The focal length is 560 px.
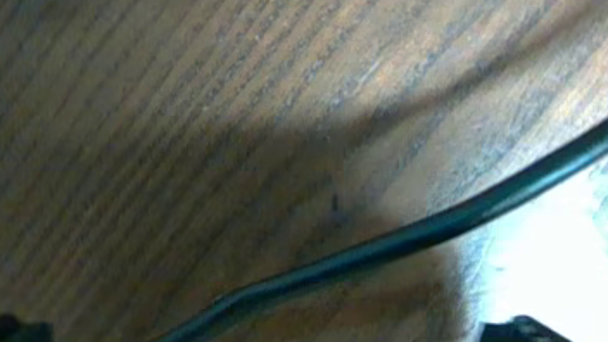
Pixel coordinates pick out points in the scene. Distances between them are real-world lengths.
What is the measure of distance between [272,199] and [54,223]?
0.150 feet

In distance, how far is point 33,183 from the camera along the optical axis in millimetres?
113

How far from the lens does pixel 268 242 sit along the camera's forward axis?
113mm

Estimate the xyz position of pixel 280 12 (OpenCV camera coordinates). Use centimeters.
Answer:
(-0.5, -3.1, 11.0)

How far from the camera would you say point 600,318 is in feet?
0.370

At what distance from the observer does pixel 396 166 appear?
112 mm

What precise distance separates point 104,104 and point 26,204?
0.027 metres

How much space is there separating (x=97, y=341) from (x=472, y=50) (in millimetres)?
95

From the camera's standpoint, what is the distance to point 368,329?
0.114m

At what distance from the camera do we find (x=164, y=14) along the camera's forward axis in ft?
0.363

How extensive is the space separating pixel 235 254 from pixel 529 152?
0.061 meters

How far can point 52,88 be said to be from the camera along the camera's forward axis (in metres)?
0.112

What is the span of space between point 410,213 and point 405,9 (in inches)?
1.57

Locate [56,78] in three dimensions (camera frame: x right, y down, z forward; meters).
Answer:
(-0.051, -0.019, 0.112)

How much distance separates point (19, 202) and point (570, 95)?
0.112 metres

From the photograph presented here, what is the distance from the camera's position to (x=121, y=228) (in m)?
0.113

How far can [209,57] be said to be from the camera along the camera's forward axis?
0.364 feet

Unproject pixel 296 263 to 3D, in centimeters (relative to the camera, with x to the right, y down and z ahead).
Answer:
(-0.2, 1.8, 11.3)
